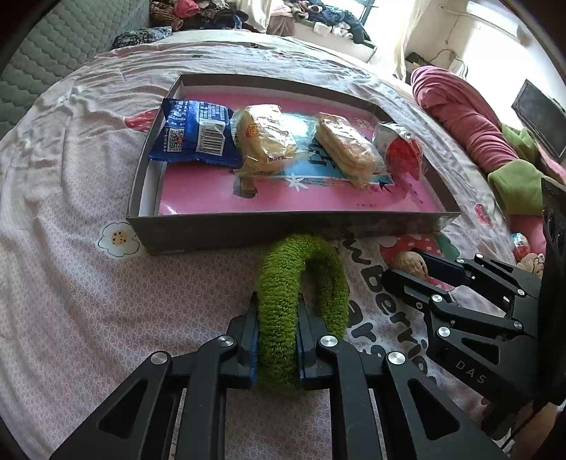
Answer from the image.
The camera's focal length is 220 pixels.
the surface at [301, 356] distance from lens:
7.5cm
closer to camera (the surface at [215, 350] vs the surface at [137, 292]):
the surface at [215, 350]
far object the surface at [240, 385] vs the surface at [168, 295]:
the surface at [168, 295]
